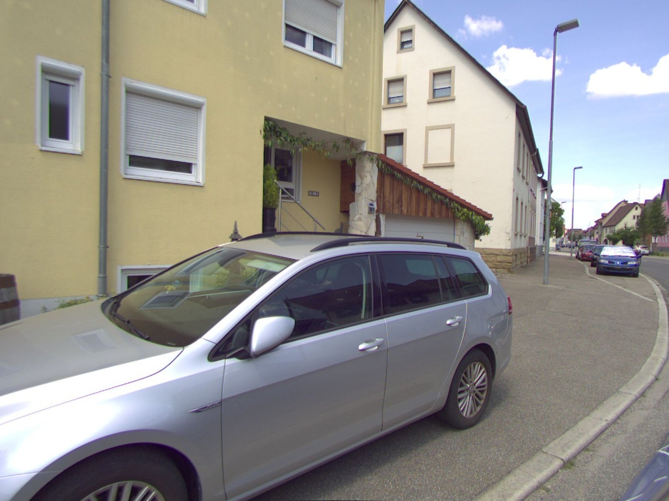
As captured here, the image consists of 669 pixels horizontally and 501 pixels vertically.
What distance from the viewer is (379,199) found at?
1012 centimetres

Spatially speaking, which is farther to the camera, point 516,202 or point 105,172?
point 516,202

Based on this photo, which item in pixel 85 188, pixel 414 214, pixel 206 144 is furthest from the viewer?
pixel 414 214

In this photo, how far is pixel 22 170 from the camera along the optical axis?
5.42 metres

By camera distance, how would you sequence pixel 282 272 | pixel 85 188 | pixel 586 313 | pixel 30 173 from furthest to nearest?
pixel 586 313 → pixel 85 188 → pixel 30 173 → pixel 282 272

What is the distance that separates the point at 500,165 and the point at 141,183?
15403mm

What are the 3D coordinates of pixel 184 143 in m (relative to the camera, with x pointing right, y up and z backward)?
(-2.47, 1.70, -6.84)

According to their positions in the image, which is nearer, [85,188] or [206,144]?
[85,188]

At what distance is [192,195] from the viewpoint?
688 centimetres

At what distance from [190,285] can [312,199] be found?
7.48m

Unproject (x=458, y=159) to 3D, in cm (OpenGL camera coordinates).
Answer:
(558, 396, -1855)

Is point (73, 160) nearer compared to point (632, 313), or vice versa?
point (73, 160)

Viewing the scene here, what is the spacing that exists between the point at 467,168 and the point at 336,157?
9.86m

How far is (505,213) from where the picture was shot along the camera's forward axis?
58.1ft

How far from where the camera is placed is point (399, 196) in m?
10.7

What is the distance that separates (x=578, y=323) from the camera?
7581 mm

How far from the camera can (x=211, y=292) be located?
3.53 meters

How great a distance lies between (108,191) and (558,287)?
1236 centimetres

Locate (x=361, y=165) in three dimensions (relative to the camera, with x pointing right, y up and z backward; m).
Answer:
(0.63, 1.91, -9.58)

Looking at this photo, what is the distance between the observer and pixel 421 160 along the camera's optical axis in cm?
1936

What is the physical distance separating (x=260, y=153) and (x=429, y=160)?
1172 cm

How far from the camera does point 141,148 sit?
6419 millimetres

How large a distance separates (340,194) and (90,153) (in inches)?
238
